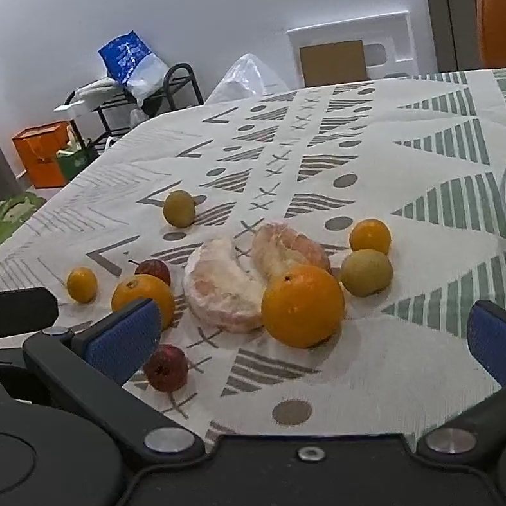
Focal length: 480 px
<question>Would a person facing the camera need to reach to their left to get the dark red fruit at (167, 364)?</question>
<answer>no</answer>
<question>For someone facing the camera, would it be right to tell them the dark red fruit at (167, 364) is on their right compared to the small orange at (303, 303)?</question>
<answer>yes</answer>
